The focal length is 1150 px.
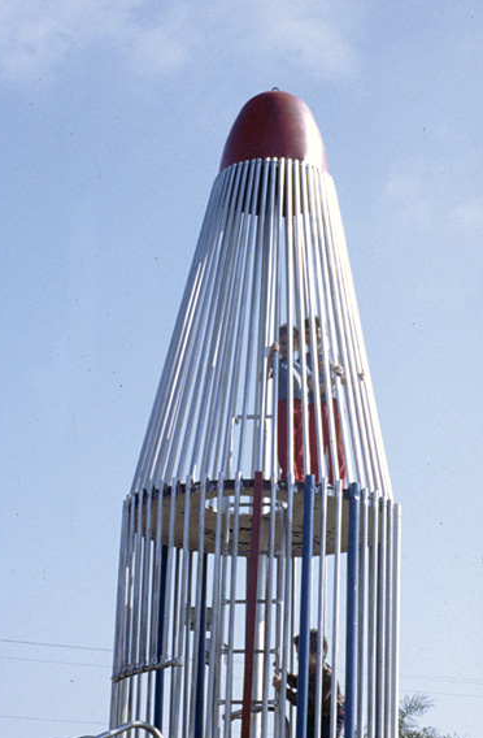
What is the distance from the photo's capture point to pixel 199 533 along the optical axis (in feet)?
35.2

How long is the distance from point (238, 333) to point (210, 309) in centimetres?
52

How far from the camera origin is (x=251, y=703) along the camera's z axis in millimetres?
10007

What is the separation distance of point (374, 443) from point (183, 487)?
6.31 ft

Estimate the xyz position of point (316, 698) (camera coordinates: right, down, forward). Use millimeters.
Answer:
(659, 2908, 10087)

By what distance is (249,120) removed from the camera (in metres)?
12.7

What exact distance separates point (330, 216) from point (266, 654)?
15.6ft

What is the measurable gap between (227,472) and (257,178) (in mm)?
3341

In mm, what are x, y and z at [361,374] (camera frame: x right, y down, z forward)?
(1196, 58, 11463)

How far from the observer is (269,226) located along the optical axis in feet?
39.2

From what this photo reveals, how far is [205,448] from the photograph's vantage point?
1080cm

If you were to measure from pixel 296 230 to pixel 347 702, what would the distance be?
479 cm

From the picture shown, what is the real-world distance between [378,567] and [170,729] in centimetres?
243

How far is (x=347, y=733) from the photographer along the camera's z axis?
32.8ft

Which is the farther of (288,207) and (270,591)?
(288,207)

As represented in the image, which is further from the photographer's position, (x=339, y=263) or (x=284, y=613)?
(x=339, y=263)

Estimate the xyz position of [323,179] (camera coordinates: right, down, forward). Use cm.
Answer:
(89, -204, 1251)

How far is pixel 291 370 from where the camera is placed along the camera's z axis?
1091 cm

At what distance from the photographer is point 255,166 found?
40.4ft

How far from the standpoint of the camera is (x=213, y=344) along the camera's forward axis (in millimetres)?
11463
